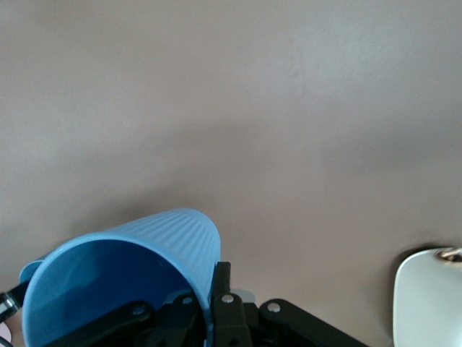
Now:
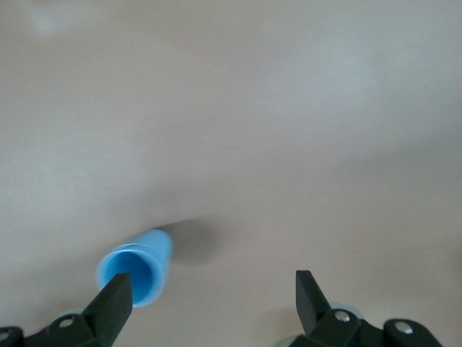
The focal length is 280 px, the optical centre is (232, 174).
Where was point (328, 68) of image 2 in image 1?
[248, 95]
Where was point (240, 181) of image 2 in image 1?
[159, 198]
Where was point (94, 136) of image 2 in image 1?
[18, 143]
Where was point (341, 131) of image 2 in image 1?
[258, 160]
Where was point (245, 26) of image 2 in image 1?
[164, 44]
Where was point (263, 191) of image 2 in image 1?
[181, 209]
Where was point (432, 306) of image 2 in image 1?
[335, 324]
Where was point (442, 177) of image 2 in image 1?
[355, 213]
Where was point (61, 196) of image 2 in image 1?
out of view
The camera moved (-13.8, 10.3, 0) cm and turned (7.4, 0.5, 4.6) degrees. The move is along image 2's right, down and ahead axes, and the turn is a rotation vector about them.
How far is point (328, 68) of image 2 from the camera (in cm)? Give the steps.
In image 1: (248, 95)
Lens distortion: small
Without the rotation = (248, 95) rotated by (-7.4, -0.5, -4.6) degrees = (240, 132)
Shift in x = 240 − 328 = -88 px
Pixels from centre = 240 − 232 = 8 px
Depth = (focal length × move right − pixels from centre × move ahead) ÷ shift = (280 × (-13.8) − 8 × 0) ÷ (-88) = (-3864 − 0) ÷ (-88) = -3864 ÷ (-88) = 43.9 cm
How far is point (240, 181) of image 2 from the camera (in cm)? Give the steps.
In image 1: (159, 198)
Lens distortion: small
Without the rotation = (159, 198) rotated by (-7.4, -0.5, -4.6) degrees = (158, 241)
Shift in x = 158 − 240 = -82 px
Pixels from centre = 158 − 232 = -74 px
Depth = (focal length × move right − pixels from centre × move ahead) ÷ shift = (280 × (-13.8) − (-74) × 0) ÷ (-82) = (-3864 − 0) ÷ (-82) = -3864 ÷ (-82) = 47.1 cm
